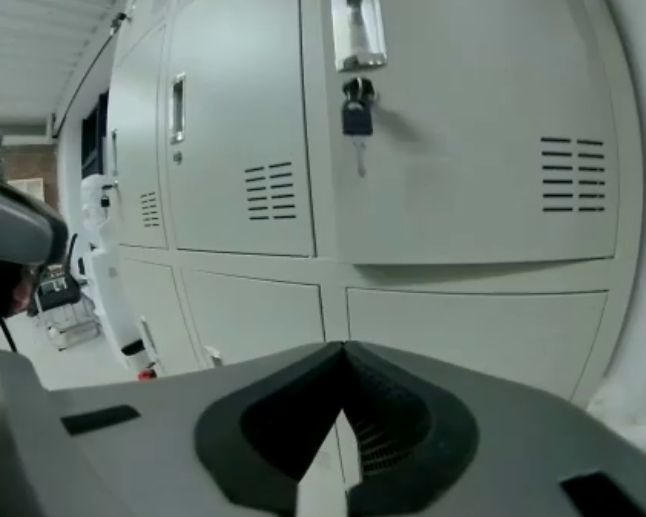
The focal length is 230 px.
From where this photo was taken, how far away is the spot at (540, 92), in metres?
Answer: 0.107 m
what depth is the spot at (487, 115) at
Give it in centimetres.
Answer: 13.1 cm
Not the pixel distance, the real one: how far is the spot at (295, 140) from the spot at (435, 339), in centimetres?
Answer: 24.9 cm
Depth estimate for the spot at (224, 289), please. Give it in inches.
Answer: 12.9 in
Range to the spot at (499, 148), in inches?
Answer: 5.3 in
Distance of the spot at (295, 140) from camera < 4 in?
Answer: no
